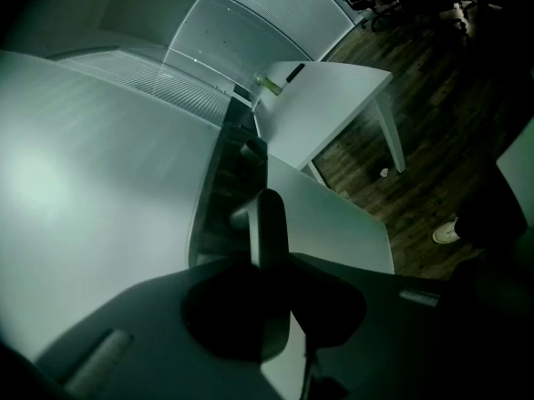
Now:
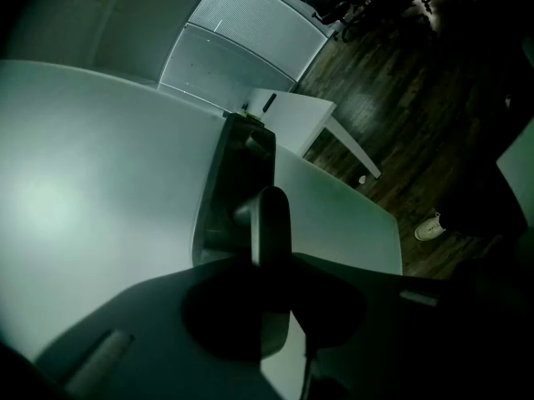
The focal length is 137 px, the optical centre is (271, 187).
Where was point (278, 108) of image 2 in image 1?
[309, 77]
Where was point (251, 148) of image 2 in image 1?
moved
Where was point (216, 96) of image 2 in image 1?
[229, 67]
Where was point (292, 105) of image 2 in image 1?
[330, 73]
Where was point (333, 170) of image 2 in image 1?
[351, 159]
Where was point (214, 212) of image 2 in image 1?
moved
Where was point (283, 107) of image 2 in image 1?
[317, 76]
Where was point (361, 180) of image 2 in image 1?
[383, 173]
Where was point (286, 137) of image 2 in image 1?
[323, 105]
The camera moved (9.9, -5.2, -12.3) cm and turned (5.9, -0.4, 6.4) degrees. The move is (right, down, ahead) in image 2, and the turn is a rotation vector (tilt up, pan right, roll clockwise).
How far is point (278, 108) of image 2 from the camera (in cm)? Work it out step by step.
Match in image 1: (309, 77)
Lens distortion: too large to triangulate
Depth by eye ≈ 79.1 cm
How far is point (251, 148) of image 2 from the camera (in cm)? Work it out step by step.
Match in image 1: it moved, so can't triangulate
Depth by eye ≈ 13.6 cm
